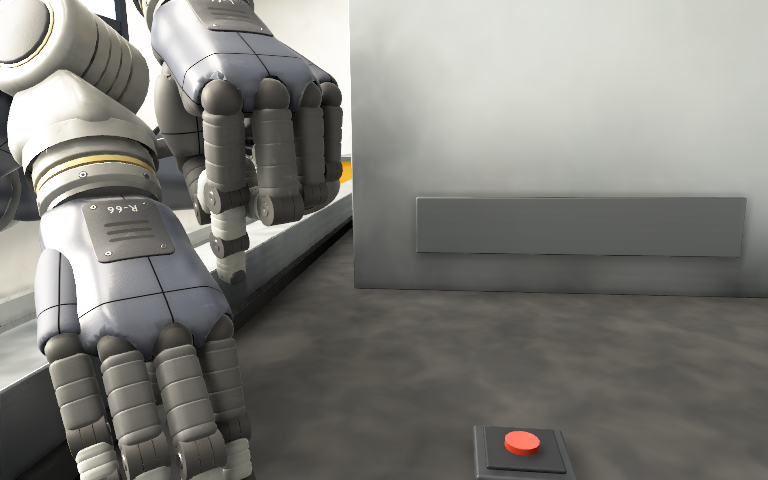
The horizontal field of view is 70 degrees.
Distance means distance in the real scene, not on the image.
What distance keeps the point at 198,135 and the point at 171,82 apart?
29 mm

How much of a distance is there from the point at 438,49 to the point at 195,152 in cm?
42.7

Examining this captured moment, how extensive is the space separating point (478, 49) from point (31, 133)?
0.489 m

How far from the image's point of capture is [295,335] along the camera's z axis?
1.799 ft

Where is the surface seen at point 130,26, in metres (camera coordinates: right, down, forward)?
(-2.070, -1.744, 4.481)

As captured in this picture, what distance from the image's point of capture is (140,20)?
181.93 inches

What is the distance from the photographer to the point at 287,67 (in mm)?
250

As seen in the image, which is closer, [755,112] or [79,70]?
[79,70]

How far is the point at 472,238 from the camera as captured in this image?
26.53 inches

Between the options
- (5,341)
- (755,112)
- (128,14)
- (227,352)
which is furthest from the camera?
(128,14)

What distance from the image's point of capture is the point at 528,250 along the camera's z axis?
668 mm

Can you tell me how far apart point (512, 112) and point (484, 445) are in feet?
1.400

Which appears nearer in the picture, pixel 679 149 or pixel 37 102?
pixel 37 102

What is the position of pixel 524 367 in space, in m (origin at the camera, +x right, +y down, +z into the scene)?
(0.120, 0.109, 0.467)

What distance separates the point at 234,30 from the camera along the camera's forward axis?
261 millimetres

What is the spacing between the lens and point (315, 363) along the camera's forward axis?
481 mm

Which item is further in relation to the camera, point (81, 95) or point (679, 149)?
point (679, 149)

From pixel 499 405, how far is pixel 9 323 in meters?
3.619

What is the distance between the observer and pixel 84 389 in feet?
0.714

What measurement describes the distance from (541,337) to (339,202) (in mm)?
631

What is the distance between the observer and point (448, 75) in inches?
25.44

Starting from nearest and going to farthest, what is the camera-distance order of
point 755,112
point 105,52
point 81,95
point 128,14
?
point 81,95 → point 105,52 → point 755,112 → point 128,14

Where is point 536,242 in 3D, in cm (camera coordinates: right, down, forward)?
(18.5, 0.3, 66.5)
